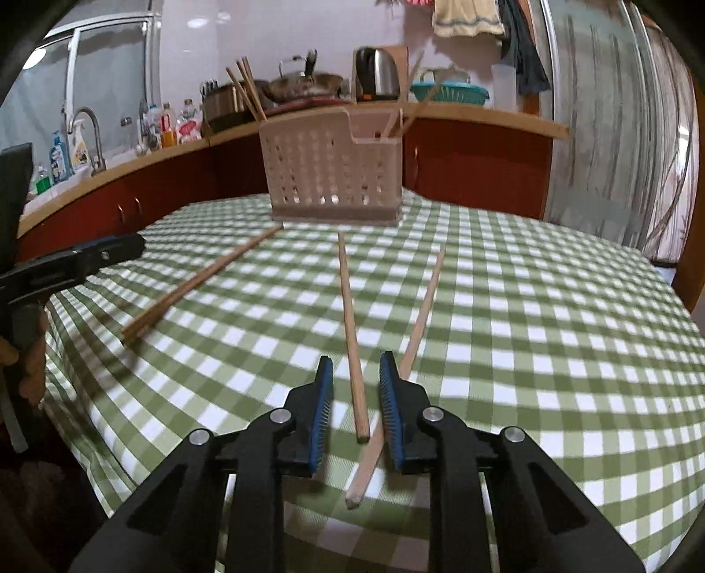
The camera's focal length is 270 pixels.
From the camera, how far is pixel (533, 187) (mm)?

513 mm, roughly.

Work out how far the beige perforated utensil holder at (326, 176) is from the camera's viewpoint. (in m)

Around 0.304 m.

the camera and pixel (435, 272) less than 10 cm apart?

nope

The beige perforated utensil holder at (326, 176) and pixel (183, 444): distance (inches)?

Roughly 12.2 in.

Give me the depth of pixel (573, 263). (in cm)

Close to 23.7 cm.

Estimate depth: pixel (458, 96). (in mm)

Maybe 660 mm.

